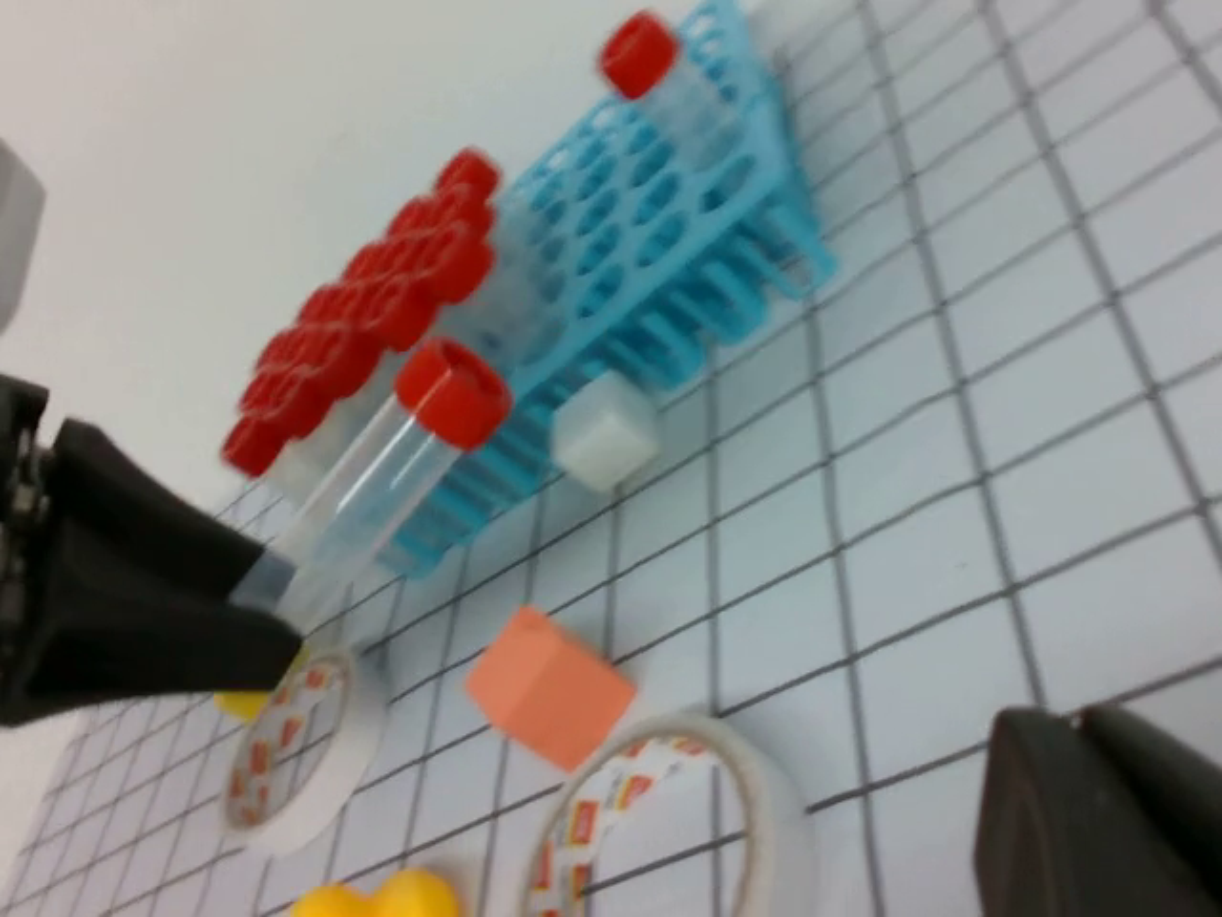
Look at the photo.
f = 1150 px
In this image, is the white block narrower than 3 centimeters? nope
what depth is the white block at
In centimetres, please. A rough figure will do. around 43 centimeters
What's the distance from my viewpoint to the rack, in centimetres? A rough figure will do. around 44 centimeters
